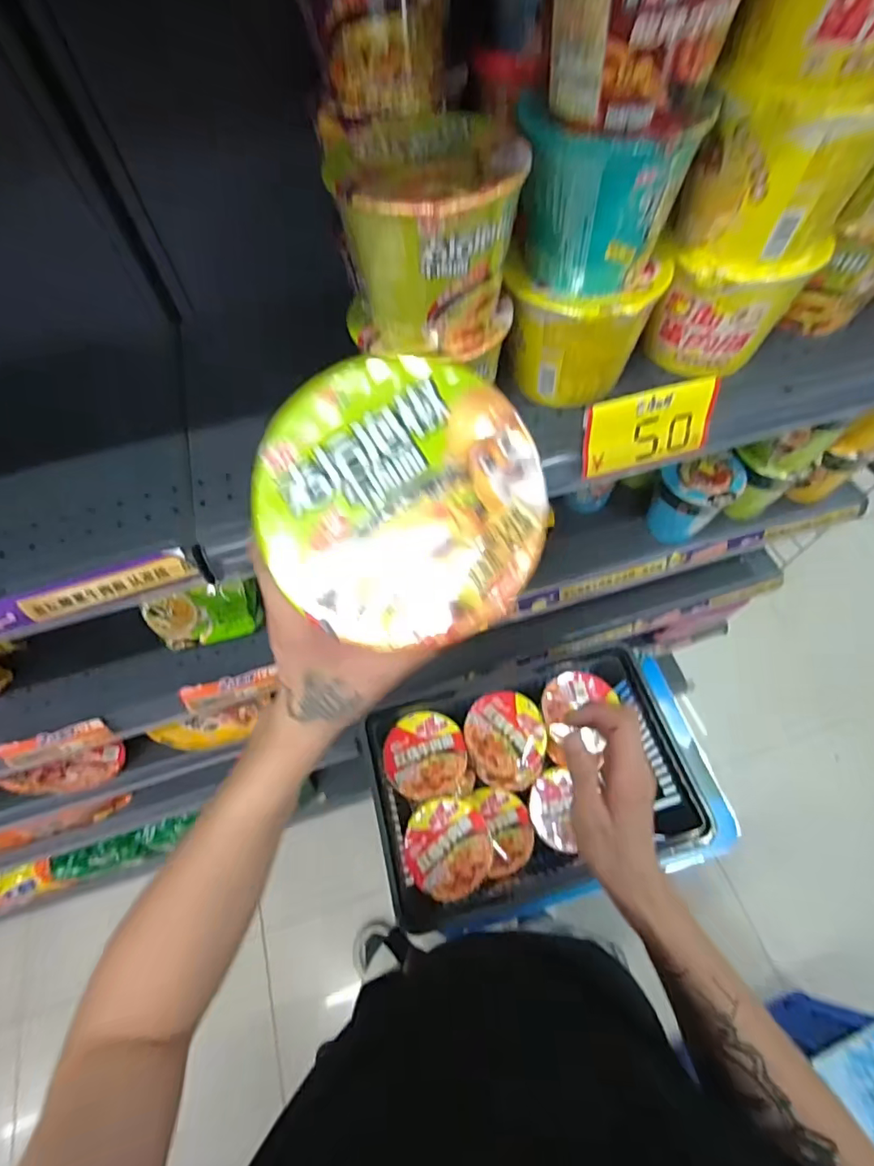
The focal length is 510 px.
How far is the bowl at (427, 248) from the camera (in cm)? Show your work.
Edges: (431, 113), (431, 354)
Physical size ≈ 17.4 cm
Size in the image = 354 - 113 = 241 px
Depth = focal length · physical size / size in the image = 510 · 17.4 / 241 = 36.8 cm
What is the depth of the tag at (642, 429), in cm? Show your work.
Edges: (582, 444), (713, 410)
Physical size ≈ 12.6 cm
Size in the image = √((713 - 582)² + (444 - 410)²) = 135 px
Depth = focal length · physical size / size in the image = 510 · 12.6 / 135 = 47.6 cm
